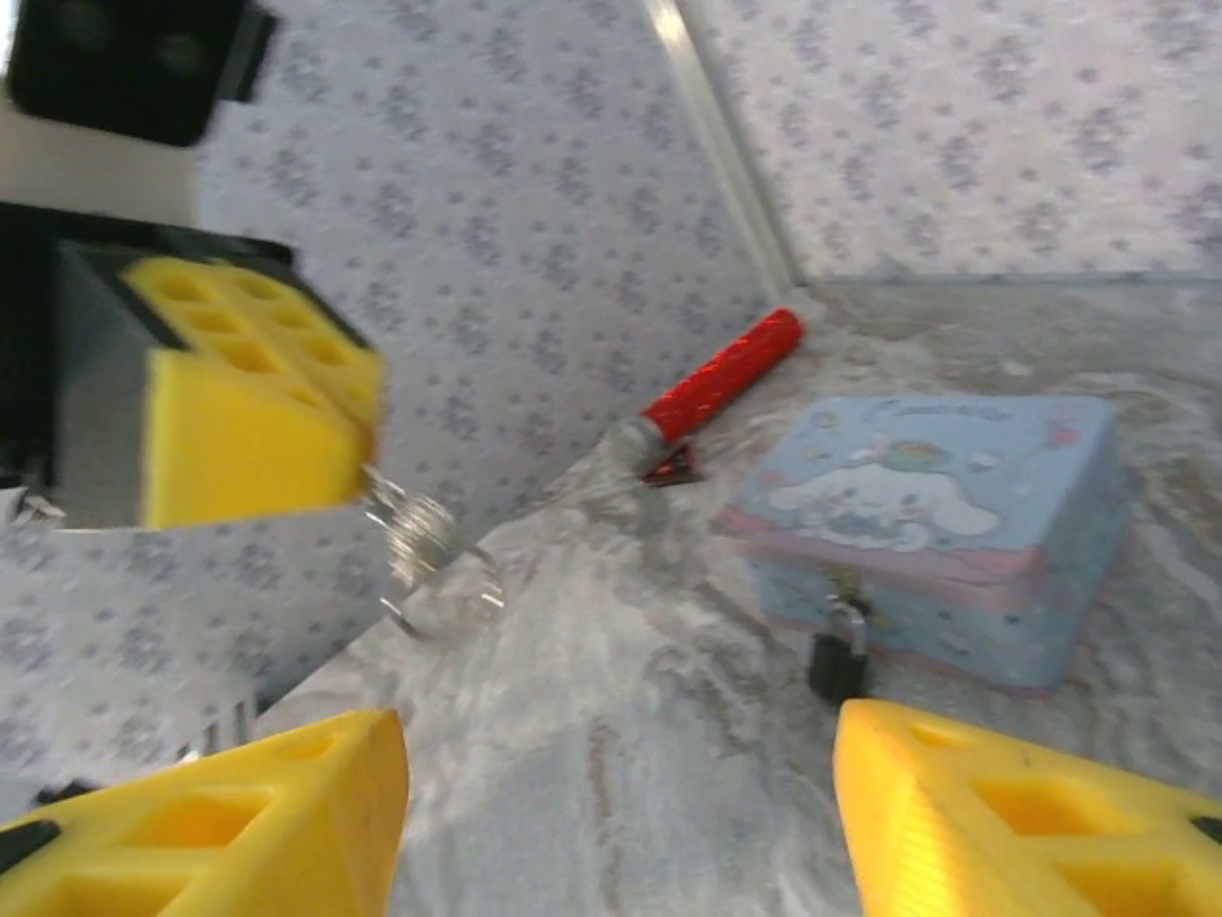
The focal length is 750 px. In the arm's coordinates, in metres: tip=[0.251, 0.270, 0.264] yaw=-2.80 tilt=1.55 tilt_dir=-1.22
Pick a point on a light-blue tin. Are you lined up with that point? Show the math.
Light-blue tin: pixel (936, 507)
Spot straight below the gripper: below the image
Gap right in the image ~ 0.086 m
Gap up in the image ~ 0.236 m
Image right, in the arm's axes = (cos(yaw), sin(yaw)) = (cos(-2.80), sin(-2.80)) = (-0.942, -0.335)
Image up, in the arm's axes = (-sin(yaw), cos(yaw)) = (0.335, -0.942)
Move = gap right * image right + gap up * image up = 0.086 * (-0.942, -0.335) + 0.236 * (0.335, -0.942) = (-0.002, -0.251) m
Target = tip + move = (0.251, 0.270) + (-0.002, -0.251) = (0.249, 0.019) m
Length of the move = sqrt((-0.002)**2 + (-0.251)**2) = 0.251 m
Lined up (within 0.02 m)? 0.251 >= 0.02, so no
